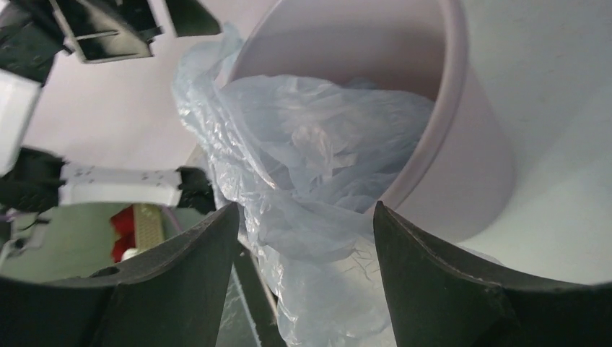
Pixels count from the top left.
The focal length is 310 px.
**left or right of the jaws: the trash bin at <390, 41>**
right

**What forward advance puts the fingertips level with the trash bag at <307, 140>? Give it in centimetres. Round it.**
8 centimetres

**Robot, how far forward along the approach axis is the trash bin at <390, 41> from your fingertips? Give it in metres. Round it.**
0.20 metres

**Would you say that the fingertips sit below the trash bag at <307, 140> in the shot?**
yes

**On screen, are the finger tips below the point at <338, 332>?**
no

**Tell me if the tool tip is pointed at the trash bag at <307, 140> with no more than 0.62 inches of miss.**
no

